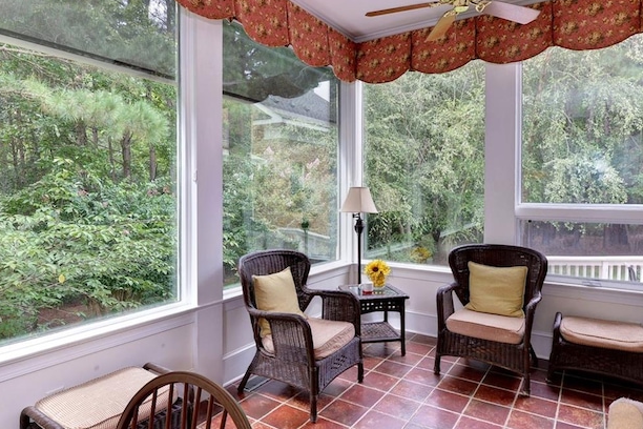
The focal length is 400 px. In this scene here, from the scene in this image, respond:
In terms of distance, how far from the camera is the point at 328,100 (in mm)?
4078

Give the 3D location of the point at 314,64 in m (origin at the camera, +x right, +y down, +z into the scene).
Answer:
(-0.06, -1.34, 3.54)

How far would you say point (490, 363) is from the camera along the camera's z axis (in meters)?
2.85

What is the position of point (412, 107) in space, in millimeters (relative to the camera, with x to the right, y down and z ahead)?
(923, -1082, 4006)

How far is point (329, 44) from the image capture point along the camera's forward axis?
3711 millimetres

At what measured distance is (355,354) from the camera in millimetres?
2826

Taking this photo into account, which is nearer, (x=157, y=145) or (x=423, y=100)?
(x=157, y=145)

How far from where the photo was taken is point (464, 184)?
374 cm

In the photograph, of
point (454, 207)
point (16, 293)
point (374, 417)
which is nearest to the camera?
point (16, 293)

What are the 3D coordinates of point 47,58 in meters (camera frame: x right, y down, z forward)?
(-1.36, -0.78, 1.99)

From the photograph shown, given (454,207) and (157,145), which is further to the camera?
(454,207)

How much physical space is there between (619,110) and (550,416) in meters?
2.34

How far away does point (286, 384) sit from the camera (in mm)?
2818

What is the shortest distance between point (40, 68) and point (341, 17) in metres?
2.56

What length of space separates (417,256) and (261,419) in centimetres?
225

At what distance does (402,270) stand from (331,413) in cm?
184

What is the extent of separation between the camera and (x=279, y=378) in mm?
2591

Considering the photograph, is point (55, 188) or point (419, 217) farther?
point (419, 217)

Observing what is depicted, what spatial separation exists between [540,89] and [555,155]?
57 cm

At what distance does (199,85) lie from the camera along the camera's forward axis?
2592mm

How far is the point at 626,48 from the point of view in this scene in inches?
119

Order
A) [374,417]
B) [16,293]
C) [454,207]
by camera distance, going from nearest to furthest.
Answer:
[16,293] < [374,417] < [454,207]

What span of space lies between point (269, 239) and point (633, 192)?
2898 mm
